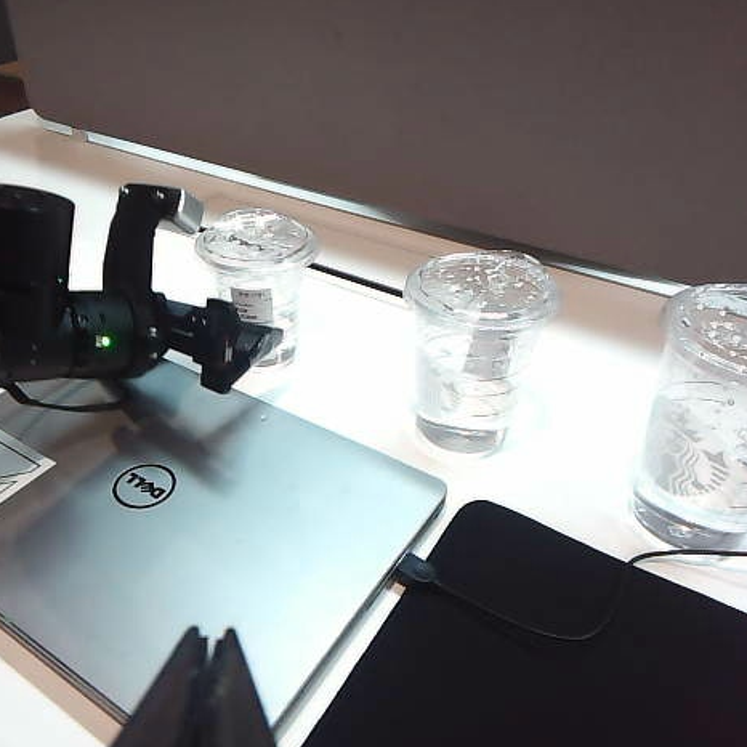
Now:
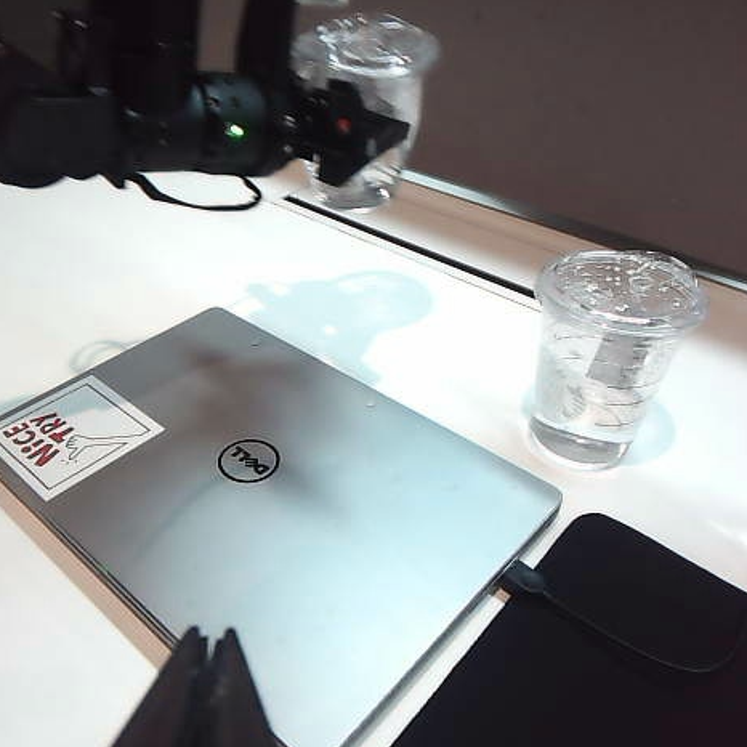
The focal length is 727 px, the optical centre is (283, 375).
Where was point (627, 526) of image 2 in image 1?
[508, 509]
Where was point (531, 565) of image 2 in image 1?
[422, 556]
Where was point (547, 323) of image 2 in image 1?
[419, 325]
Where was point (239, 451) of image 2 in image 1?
[134, 477]
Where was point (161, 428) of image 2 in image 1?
[51, 463]
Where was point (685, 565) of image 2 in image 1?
[562, 539]
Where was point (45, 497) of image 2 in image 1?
out of view
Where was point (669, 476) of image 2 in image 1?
[543, 458]
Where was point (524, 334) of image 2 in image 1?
[406, 336]
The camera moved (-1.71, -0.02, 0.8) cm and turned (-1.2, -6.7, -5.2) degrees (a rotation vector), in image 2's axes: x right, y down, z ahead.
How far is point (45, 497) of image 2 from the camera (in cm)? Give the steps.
Same point in image 1: out of view, so can't triangulate
Depth ≈ 44.8 cm
